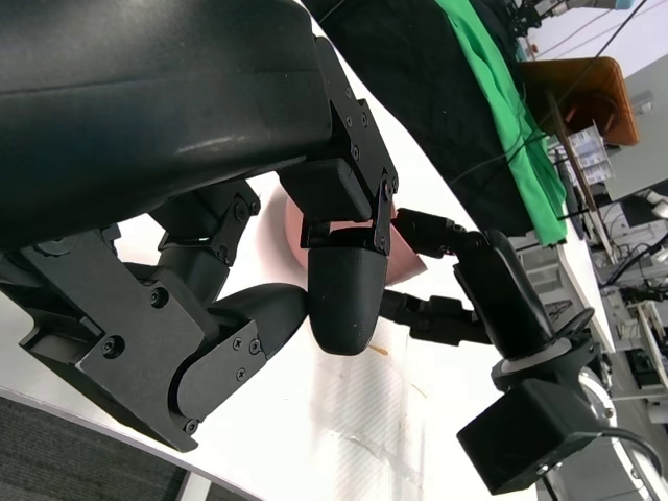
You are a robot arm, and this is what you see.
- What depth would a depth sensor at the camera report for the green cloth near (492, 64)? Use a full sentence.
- In this image, the depth of the green cloth near (492, 64) is roughly 87.5 centimetres.
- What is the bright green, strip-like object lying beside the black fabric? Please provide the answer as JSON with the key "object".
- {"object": "cloth"}
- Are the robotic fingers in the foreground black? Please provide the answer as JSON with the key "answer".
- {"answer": "yes"}
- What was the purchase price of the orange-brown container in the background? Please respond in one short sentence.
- The price of the container cannot be determined from the photo.
